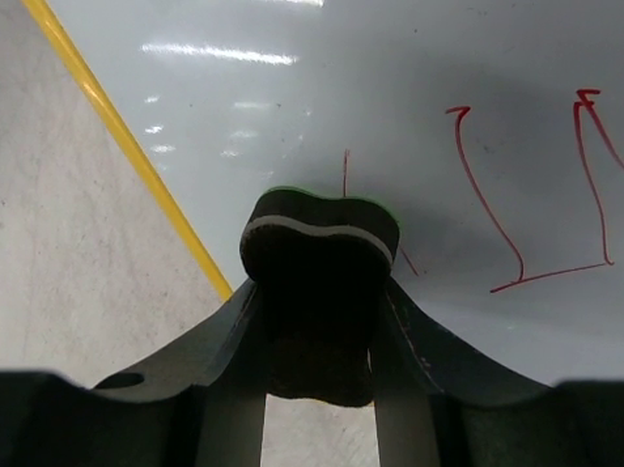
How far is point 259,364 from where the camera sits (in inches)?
4.76

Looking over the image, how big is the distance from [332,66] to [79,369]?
0.851ft

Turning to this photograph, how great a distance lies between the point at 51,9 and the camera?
0.421 ft

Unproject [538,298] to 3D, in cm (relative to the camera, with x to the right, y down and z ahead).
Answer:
(6.7, 2.0, 15.0)

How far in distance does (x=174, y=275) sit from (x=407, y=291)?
15.1 cm

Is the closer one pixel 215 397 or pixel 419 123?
pixel 215 397

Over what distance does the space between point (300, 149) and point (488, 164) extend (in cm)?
4.9

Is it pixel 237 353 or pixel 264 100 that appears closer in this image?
pixel 237 353

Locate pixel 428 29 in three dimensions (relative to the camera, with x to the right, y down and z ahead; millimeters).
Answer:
(25, -43, 107)

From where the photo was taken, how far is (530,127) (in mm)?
114

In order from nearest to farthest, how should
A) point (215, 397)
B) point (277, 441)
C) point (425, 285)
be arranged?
point (215, 397) < point (425, 285) < point (277, 441)

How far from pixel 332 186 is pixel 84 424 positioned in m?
0.11

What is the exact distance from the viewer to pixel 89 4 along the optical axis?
126 millimetres

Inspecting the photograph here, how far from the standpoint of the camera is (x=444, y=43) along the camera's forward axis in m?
0.11

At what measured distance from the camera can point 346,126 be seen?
0.423ft

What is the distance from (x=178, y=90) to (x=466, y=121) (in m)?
0.07

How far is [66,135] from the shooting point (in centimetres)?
30.6

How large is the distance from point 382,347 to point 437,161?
1.89 inches

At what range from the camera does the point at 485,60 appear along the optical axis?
0.11 meters

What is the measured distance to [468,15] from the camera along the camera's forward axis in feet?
0.34

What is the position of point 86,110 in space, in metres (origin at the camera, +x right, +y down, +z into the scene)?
(-0.133, -0.072, 0.300)

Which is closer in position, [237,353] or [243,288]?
[237,353]

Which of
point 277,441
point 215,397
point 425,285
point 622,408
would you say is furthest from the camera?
point 277,441
